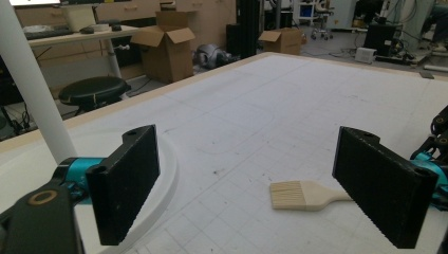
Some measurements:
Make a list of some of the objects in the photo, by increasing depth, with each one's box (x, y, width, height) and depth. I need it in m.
- white pole: [0, 0, 76, 164]; 0.165 m
- wooden pastry brush: [269, 181, 83, 30]; 0.220 m
- white desk: [66, 54, 382, 200]; 0.329 m
- black round stool: [58, 76, 72, 39]; 1.041 m
- computer keyboard: [24, 29, 49, 11]; 1.379 m
- white desk: [29, 25, 109, 52]; 1.386 m
- white plastic box: [61, 4, 35, 29]; 1.436 m
- white pole: [106, 39, 16, 39]; 1.803 m
- cardboard box: [131, 12, 64, 72]; 2.245 m
- white plastic box: [355, 48, 21, 16]; 2.945 m
- cardboard box: [259, 28, 43, 27]; 2.953 m
- office chair: [311, 0, 23, 40]; 4.842 m

